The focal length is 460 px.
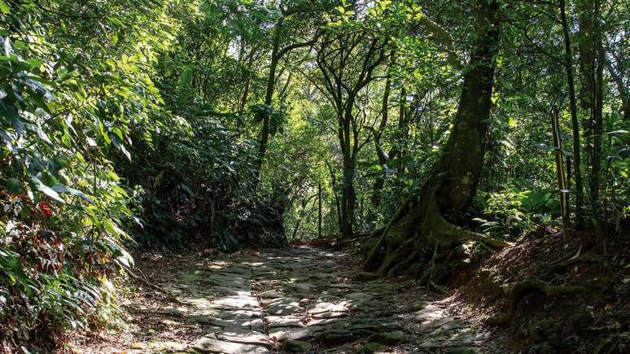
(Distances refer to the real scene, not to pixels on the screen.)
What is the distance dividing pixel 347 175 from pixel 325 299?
8.60 meters

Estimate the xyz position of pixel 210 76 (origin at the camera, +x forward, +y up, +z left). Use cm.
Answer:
(1677, 365, 378)

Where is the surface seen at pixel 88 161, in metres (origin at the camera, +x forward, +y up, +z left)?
(4.43, 0.15, 2.17)

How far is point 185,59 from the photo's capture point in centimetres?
1378

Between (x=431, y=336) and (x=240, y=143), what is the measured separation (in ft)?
32.5

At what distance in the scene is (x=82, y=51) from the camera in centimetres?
394

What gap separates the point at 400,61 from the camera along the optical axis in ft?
37.7

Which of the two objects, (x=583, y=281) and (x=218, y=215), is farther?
(x=218, y=215)

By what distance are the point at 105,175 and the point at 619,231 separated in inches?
183

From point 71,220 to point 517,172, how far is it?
962 cm

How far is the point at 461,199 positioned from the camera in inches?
304

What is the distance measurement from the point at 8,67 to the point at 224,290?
5.52 meters

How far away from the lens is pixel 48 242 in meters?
3.71

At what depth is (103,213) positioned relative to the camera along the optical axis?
4.03 meters

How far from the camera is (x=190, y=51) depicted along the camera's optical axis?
16.2m

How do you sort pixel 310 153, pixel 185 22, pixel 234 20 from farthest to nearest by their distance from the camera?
pixel 310 153 > pixel 185 22 > pixel 234 20

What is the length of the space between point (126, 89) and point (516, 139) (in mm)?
9301

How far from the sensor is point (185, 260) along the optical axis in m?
9.45

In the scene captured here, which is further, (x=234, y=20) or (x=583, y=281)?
(x=234, y=20)

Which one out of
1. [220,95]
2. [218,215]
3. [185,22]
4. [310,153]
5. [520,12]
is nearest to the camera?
[520,12]

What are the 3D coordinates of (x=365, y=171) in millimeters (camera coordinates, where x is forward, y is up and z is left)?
(17578, 216, -1898)

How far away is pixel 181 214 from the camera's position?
11.2 m

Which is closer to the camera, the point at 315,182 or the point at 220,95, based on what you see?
the point at 220,95
